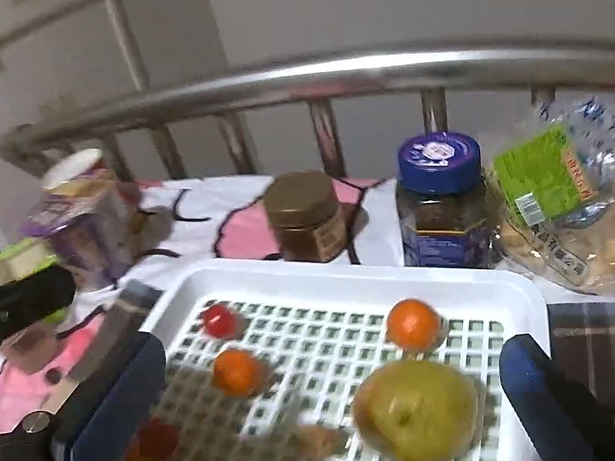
Q: From this photo, how wide is the blue-lidded jar at pixel column 440, row 196 (inches)? Answer in JSON.
A: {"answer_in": 2.6}
Q: Longest side of the blue-lidded jar at pixel column 440, row 196 — how long (inches)? Answer in JSON.
A: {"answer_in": 4.2}
Q: distance from camera to the plastic bag at pixel column 581, row 193 (inches)? Answer in JSON.
A: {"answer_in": 10.5}
Q: Give me the depth of the blue-lidded jar at pixel column 440, row 196. I need it in inches. Answer in JSON.
A: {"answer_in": 11.2}
Q: Report the point-to-point distance between the green label at pixel column 540, row 175 and the large yellow-green fruit at pixel column 422, row 403. I need it in inches. Answer in JSON.
A: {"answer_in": 7.8}
Q: How far back from the lens is the large yellow-green fruit at pixel column 422, row 403 (inches)? Answer in JSON.
A: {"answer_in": 7.2}
Q: If you measured straight from the blue-lidded jar at pixel column 440, row 196 to the plastic bag at pixel column 581, row 193 with a ruler, what would you get (inches)? Answer in JSON.
A: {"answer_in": 4.4}
